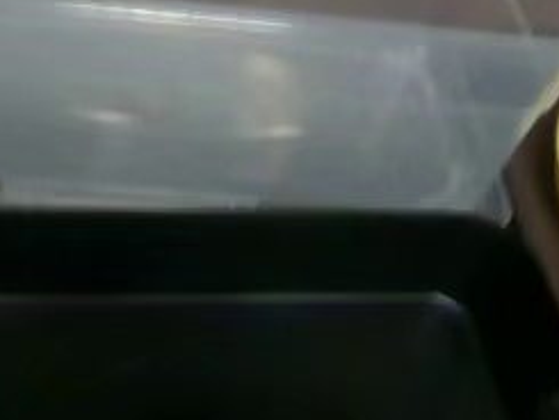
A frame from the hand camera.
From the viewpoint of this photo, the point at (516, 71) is 25.4 cm away.
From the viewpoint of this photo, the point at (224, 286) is 28.5 cm away.
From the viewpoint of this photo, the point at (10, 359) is 25.1 cm away.
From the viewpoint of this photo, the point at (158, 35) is 23.3 cm away.
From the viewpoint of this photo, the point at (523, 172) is 35.9 cm away.
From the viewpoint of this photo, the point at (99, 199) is 29.5 cm away.
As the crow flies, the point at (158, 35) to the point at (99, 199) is 8.8 cm.
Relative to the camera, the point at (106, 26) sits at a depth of 23.0 cm.
